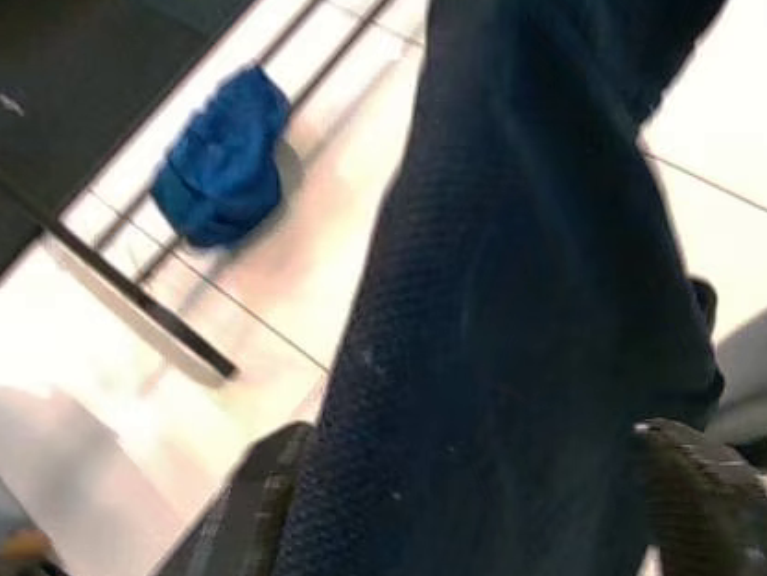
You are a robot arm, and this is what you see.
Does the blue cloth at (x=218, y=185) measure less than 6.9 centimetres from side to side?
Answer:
No.
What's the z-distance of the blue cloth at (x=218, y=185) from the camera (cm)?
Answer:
105.4 centimetres.
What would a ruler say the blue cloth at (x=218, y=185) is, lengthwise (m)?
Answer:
0.251 metres.
